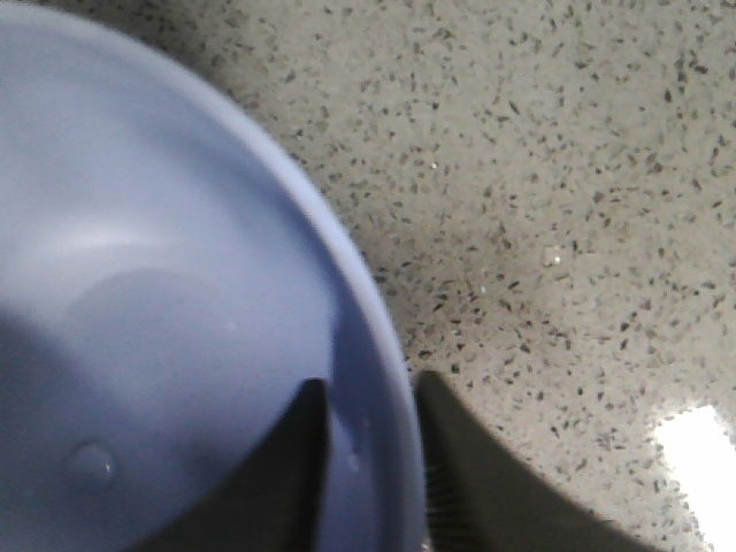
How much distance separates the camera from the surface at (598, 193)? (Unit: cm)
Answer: 14.7
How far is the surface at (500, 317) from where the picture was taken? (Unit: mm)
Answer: 150
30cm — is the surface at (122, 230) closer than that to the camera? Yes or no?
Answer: Yes.
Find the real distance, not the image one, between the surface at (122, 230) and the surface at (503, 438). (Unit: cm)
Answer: 11.6
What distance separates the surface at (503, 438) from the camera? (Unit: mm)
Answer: 92
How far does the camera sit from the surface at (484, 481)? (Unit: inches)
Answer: 3.2
